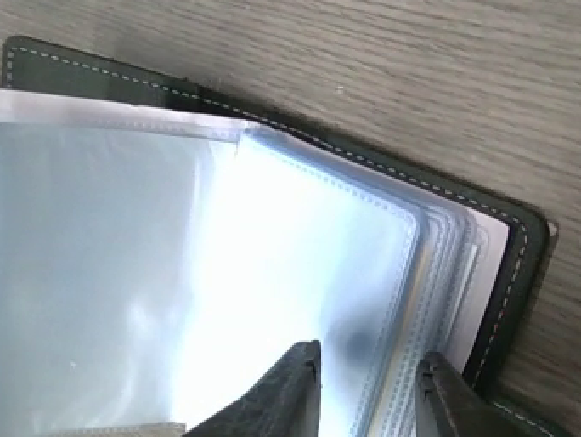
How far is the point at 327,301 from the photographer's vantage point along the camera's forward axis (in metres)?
0.153

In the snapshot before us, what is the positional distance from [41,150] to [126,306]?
0.141ft

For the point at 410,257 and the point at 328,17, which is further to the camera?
the point at 328,17

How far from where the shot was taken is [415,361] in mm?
143

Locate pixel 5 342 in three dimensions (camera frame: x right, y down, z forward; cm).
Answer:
(-6.5, 2.9, 16.1)

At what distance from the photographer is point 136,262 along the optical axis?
17.1cm

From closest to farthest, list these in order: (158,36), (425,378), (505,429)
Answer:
1. (505,429)
2. (425,378)
3. (158,36)

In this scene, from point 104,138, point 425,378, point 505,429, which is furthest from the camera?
point 104,138

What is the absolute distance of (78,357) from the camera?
0.171 metres

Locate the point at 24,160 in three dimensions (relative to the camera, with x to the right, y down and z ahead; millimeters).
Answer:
(-57, -12, 154)

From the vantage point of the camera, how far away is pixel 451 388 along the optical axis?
111mm

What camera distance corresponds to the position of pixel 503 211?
134 mm

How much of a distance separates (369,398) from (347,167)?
54 mm

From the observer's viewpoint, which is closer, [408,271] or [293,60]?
[408,271]

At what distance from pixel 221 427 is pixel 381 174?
0.078 m

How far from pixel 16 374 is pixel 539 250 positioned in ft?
0.407

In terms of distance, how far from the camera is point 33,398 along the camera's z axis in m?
0.167

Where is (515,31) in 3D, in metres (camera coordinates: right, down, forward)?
(0.045, -0.037, 0.131)

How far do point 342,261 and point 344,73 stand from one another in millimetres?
45

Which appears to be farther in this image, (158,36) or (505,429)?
(158,36)

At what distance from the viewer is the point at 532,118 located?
5.13 inches

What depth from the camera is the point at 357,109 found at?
0.524 feet

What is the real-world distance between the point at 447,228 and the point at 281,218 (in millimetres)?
43
